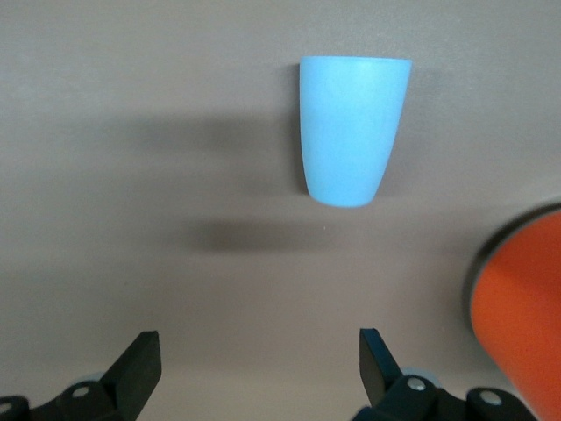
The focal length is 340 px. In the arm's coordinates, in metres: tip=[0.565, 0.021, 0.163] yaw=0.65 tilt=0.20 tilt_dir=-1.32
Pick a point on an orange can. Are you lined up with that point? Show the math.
Orange can: at (521, 324)
Spot straight below the gripper: (282, 224)
Gap right in the picture: about 0.181 m
Gap up in the picture: about -0.049 m
Picture right, in the arm's axes = (cos(yaw), sin(yaw)) = (cos(0.65), sin(0.65)) = (0.796, 0.605)
Picture up, in the arm's axes = (-sin(yaw), cos(yaw)) = (-0.605, 0.796)
Move = gap right * picture right + gap up * picture up = 0.181 * (0.796, 0.605) + (-0.049) * (-0.605, 0.796) = (0.174, 0.071) m
New position = tip + move = (0.565, 0.021) + (0.174, 0.071) = (0.739, 0.092) m
Distance to move = sqrt(0.174^2 + 0.071^2) = 0.188 m
Lined up (within 0.02 m)? 0.188 >= 0.02, so no
